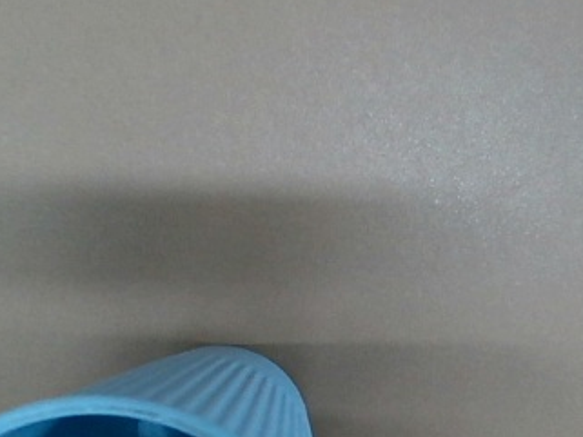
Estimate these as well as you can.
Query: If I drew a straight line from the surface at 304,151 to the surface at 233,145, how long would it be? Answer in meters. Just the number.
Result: 0.022
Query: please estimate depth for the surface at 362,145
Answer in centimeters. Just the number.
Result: 21.9
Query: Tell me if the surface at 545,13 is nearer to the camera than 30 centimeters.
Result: yes
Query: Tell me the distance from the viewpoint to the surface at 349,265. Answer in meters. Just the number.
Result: 0.221
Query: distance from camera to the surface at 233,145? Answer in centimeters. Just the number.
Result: 22.2
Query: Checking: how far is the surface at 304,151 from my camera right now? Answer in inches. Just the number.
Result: 8.7
